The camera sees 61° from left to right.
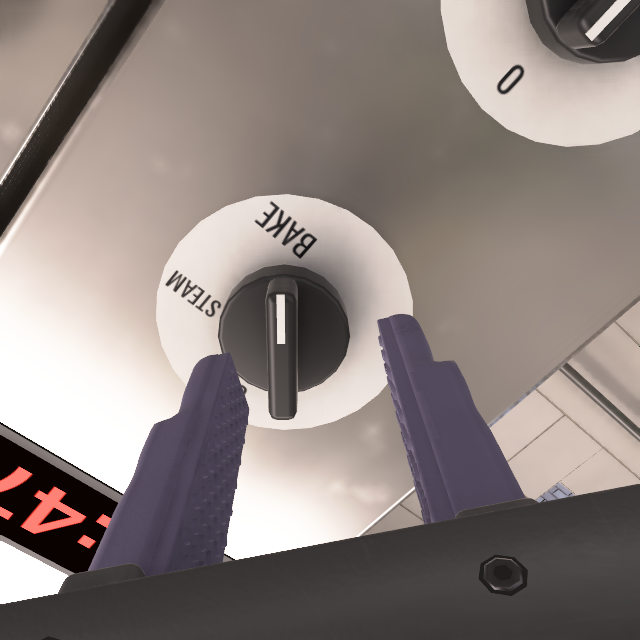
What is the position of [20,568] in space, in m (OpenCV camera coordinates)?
(-0.142, 0.118, 0.257)

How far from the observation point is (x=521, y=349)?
0.702 feet

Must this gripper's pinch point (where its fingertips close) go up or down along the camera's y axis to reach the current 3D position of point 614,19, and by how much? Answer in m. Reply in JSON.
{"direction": "up", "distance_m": 0.090}

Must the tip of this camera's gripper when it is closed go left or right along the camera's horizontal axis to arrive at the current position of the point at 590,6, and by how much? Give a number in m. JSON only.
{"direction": "right", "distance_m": 0.072}

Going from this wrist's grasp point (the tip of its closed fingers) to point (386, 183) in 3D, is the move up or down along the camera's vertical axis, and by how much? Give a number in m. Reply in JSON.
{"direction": "up", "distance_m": 0.060}

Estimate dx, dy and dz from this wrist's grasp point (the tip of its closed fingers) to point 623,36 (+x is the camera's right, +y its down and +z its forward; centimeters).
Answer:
(9.1, -9.5, 0.5)

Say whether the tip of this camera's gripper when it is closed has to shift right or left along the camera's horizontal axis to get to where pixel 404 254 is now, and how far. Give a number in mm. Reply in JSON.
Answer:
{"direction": "right", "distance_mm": 33}

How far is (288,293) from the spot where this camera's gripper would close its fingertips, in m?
0.029

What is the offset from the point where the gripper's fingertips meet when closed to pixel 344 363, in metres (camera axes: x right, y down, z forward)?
(0.012, 0.004, 0.062)

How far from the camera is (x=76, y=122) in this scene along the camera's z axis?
178mm

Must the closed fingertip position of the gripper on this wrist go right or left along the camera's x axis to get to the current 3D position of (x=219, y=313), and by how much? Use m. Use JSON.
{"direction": "left", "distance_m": 0.035}

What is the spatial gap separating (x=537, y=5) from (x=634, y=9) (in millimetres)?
27

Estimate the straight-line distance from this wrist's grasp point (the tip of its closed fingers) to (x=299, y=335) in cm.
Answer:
4.3

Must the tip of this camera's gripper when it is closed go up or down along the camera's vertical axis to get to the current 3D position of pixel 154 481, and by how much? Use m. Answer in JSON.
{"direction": "down", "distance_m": 0.018}

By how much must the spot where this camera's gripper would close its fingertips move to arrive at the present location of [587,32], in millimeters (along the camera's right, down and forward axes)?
(72, -87, -13)

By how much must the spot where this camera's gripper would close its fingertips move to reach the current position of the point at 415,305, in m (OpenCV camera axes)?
(0.039, -0.018, 0.053)

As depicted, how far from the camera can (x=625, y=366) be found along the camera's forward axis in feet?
3.664

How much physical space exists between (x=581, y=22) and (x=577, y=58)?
0.078 feet

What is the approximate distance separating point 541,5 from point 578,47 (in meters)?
0.016

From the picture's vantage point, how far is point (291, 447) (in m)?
0.231
